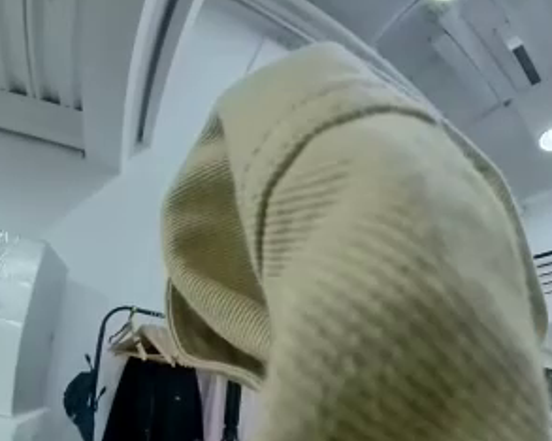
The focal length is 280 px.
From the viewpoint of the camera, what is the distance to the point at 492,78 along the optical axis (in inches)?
127.23

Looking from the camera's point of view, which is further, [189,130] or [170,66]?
[189,130]

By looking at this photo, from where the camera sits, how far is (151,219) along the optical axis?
5.759 ft

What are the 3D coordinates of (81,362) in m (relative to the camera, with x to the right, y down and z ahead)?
(-1.011, 0.631, 1.228)

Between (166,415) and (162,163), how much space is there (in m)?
1.519

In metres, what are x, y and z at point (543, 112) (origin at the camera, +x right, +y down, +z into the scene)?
(3.807, -1.968, 3.225)

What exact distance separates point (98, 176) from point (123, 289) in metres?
0.715

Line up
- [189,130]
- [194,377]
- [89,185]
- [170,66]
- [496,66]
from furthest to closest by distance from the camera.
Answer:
[496,66] > [189,130] > [89,185] > [170,66] > [194,377]

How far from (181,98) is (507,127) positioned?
4.580 metres

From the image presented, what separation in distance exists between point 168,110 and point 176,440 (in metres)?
2.100

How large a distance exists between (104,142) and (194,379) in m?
1.345

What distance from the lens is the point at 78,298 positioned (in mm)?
1374

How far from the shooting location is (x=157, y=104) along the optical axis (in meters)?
1.687

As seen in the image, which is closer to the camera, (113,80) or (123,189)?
(113,80)

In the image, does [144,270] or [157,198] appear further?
[157,198]

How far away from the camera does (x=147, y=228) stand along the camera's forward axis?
5.646 feet

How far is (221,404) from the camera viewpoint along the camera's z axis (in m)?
1.312

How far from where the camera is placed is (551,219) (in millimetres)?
3785

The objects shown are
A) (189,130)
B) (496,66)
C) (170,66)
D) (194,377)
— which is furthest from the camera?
(496,66)

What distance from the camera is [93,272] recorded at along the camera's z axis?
1470 millimetres

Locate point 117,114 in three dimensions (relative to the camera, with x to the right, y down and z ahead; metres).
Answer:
(-0.774, -0.543, 1.402)

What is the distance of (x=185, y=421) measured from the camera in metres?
1.067

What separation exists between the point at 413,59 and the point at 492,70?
3.530 ft
